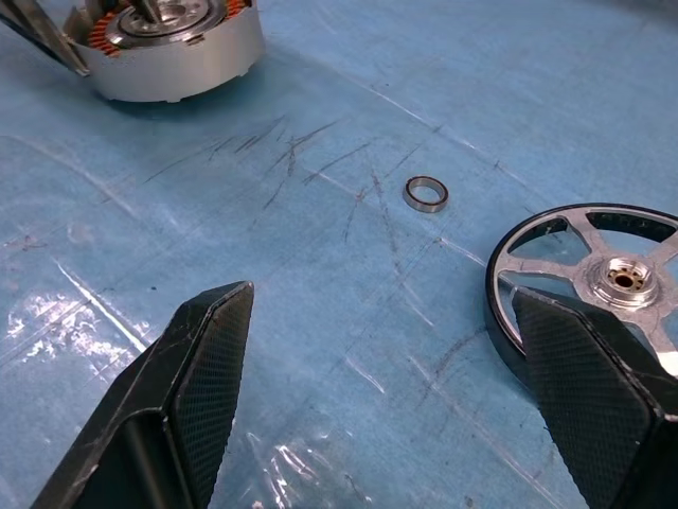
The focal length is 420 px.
Looking at this photo, what's the depth of the rotor at x=594, y=287 (millimetres)? No need to be exact. Format: JSON
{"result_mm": 141}
does the spot at x=541, y=237 sit further than 80 millimetres away from the lens
Format: JSON
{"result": true}
Say the depth of the spot at x=233, y=235. In millimetres, please. No need to be exact. Format: JSON
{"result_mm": 165}
Which is the far one, the spot at x=611, y=352 or the spot at x=598, y=18? Format: JSON
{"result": "spot at x=598, y=18"}
Distance from the rotor at x=594, y=287 to the spot at x=464, y=301 (millimetres)? No need to be exact. Format: JSON
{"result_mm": 43}
The spot at x=464, y=301 is how far from the camera (millimetres)? No need to be exact. Format: JSON
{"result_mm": 156}
which one is more distant the spot at x=573, y=399 or the spot at x=465, y=99
Format: JSON
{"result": "spot at x=465, y=99"}
